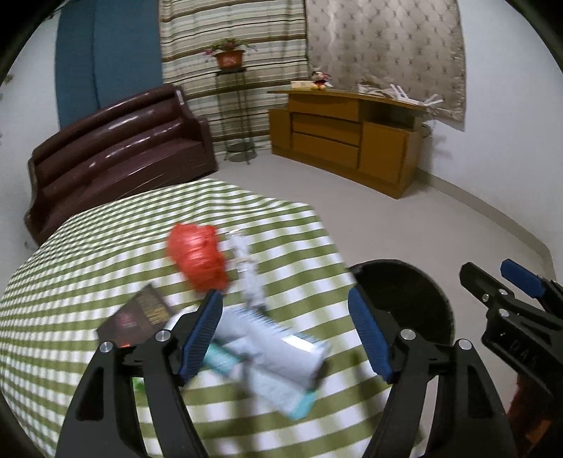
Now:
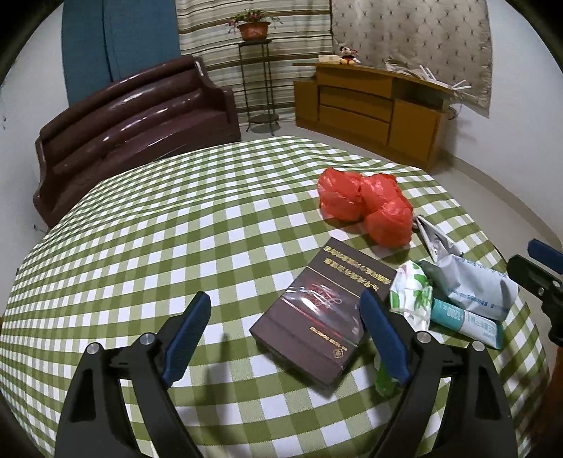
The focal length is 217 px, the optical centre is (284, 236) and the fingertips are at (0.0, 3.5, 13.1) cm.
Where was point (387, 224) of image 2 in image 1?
[190, 273]
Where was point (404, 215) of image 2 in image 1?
[209, 265]
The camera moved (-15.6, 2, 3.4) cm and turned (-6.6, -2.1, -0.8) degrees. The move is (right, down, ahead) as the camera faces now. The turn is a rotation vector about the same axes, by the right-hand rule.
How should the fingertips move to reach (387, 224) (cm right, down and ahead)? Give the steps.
In image 1: (190, 273)
Lens distortion: too large to triangulate
Estimated depth: about 14.9 cm
Right of the camera: about 7.7 cm
Down from the camera: about -0.9 cm
Offset = (right, down, depth) - fingertips = (7.7, -0.9, 14.9) - (0.0, 3.5, 13.1) = (7.7, -4.4, 1.8) cm
Between the fingers? no
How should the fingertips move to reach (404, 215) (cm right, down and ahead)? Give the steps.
In image 1: (209, 265)
Lens distortion: too large to triangulate
Estimated depth: about 14.6 cm
Right of the camera: about 9.1 cm
Down from the camera: about -1.6 cm
Offset = (right, down, depth) - fingertips = (9.1, -1.6, 14.6) - (0.0, 3.5, 13.1) = (9.1, -5.1, 1.5) cm
Between the fingers? no
